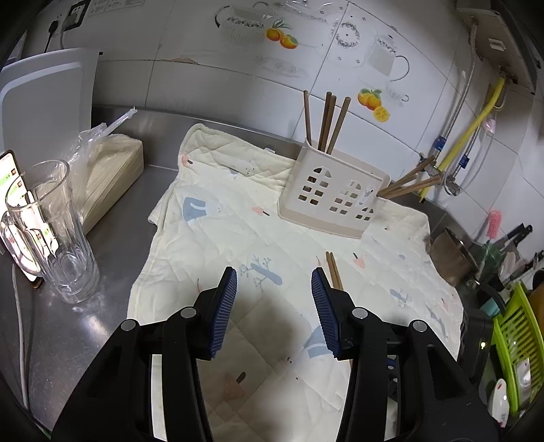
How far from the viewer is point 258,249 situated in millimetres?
308

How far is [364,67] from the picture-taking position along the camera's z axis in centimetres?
32.9

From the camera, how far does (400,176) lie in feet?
1.69

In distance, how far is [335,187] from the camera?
34.7 centimetres

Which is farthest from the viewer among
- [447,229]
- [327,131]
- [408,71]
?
[447,229]

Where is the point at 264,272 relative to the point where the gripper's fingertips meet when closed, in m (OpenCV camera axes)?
(-0.013, 0.036, 0.146)

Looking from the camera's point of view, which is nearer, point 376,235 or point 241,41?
point 241,41

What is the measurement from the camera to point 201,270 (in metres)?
0.24

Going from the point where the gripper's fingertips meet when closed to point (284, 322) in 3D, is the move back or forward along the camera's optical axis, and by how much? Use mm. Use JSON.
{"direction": "forward", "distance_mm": 97}

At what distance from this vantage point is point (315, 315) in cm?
24.9

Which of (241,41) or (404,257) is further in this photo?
(404,257)

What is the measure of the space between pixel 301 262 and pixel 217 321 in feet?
0.83

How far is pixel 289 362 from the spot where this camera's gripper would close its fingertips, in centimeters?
13.2

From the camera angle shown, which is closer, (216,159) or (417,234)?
(216,159)

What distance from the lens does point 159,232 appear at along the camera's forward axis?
0.821ft

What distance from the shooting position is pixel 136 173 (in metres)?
0.33

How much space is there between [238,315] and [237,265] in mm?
73

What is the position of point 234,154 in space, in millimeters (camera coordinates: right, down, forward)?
(-77, -126, 386)

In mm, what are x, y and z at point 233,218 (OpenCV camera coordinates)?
(-66, -3, 337)

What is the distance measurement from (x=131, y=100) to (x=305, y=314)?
522 millimetres

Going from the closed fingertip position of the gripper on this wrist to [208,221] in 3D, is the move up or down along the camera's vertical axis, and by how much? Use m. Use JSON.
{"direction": "up", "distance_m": 0.033}

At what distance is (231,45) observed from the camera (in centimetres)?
29.0

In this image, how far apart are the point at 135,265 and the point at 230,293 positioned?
192 millimetres

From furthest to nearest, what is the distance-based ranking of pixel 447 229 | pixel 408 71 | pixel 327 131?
pixel 447 229 > pixel 408 71 > pixel 327 131

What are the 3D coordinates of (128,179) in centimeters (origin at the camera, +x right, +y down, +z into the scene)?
(-25.9, -7.2, 30.1)

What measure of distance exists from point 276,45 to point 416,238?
2.127 ft

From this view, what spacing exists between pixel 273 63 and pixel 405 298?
519 millimetres
